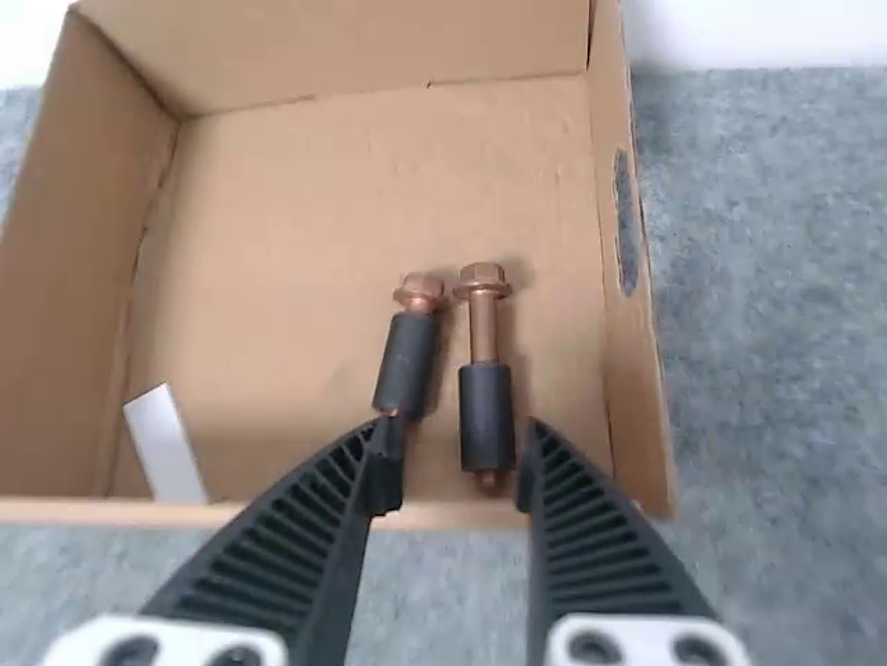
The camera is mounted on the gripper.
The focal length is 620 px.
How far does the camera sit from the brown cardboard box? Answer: approx. 23.3 centimeters
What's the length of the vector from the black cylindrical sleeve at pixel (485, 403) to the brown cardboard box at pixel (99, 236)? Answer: approx. 15.6 centimeters
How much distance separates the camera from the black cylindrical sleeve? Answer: approx. 20.3 centimeters
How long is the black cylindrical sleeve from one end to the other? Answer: approx. 3.5 centimeters
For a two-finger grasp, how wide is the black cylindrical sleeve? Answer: approx. 1.8 centimeters
